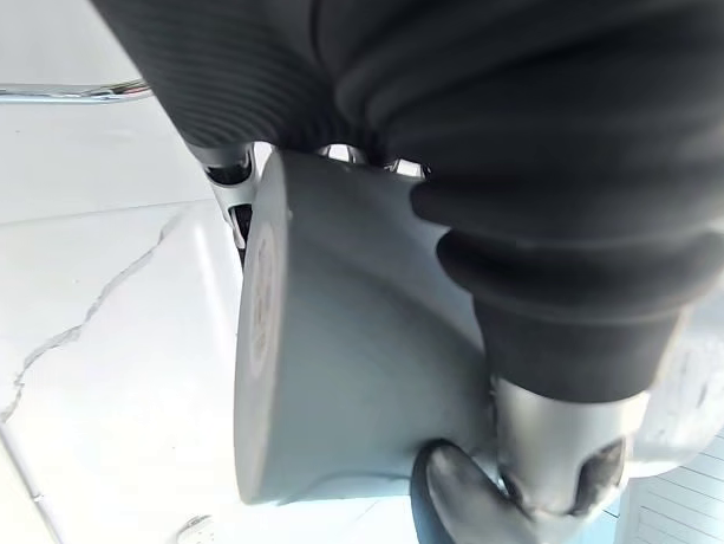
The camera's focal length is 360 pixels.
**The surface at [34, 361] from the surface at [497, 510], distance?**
624 millimeters

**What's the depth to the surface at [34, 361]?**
483 millimeters

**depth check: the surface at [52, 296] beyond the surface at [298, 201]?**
yes

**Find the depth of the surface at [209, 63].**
72 millimeters

